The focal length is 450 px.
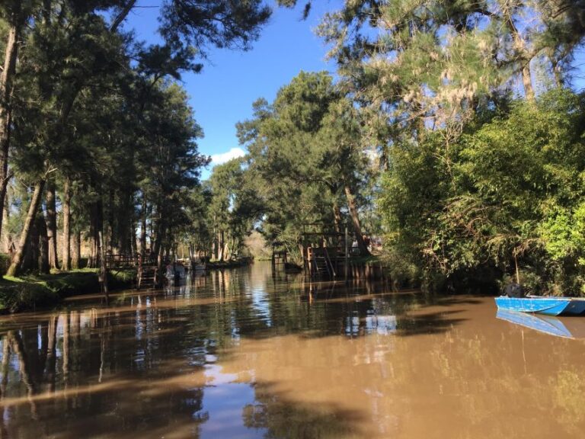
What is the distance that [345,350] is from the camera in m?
8.65

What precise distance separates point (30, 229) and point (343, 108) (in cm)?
1473

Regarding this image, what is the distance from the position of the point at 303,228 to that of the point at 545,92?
25.9m

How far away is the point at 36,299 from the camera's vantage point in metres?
16.5

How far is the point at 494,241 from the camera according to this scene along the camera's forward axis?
12.8 m

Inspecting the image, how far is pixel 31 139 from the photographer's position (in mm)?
16797

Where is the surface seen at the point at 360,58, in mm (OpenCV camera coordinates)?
(2491, -5888, 16328)

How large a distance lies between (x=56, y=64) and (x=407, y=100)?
11.4 m

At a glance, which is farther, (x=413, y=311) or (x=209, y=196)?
(x=209, y=196)

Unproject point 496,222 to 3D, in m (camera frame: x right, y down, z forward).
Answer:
(6.07, 0.10, 13.31)

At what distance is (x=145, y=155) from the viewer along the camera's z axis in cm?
2727

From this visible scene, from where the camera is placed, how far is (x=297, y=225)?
3684cm

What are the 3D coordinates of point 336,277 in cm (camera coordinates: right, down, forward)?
(300, 394, 3059)

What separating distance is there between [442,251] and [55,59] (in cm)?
1427

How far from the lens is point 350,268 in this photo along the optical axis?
99.4 ft

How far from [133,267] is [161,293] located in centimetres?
452

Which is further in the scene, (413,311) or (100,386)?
(413,311)

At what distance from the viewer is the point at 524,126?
38.1ft

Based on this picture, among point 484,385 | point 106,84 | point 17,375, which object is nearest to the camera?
point 484,385

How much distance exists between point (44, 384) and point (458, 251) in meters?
12.1

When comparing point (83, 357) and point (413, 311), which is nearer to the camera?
point (83, 357)

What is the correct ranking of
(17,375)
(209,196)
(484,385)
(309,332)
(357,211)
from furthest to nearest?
1. (209,196)
2. (357,211)
3. (309,332)
4. (17,375)
5. (484,385)

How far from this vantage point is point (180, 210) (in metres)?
34.6
